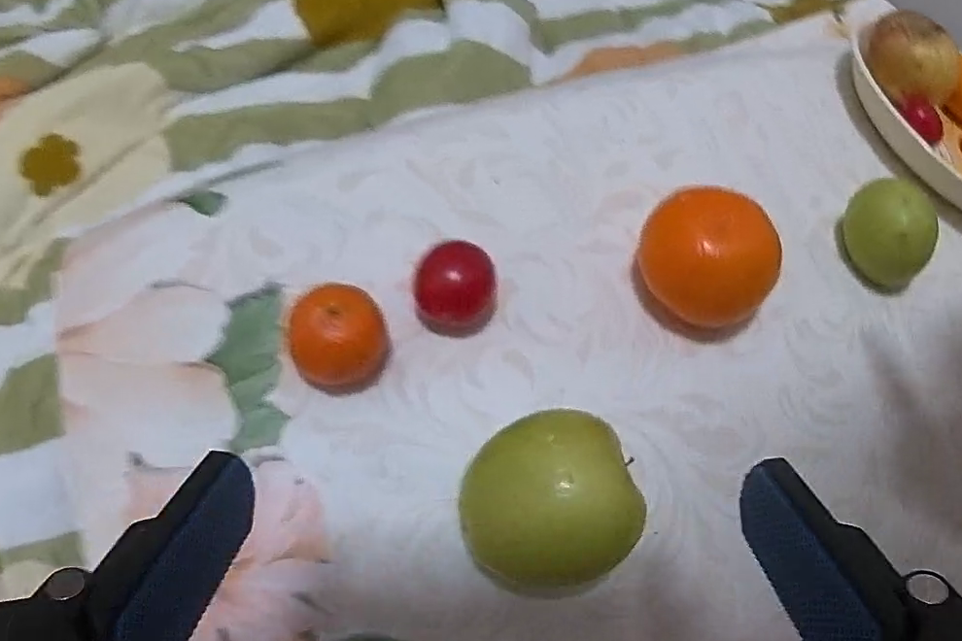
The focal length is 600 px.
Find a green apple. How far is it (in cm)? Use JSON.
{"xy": [550, 495], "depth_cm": 15.2}
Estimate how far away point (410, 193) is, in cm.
26.0
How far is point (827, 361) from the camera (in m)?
0.235
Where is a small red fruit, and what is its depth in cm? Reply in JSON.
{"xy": [453, 286], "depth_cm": 21.1}
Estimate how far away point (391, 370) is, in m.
0.215
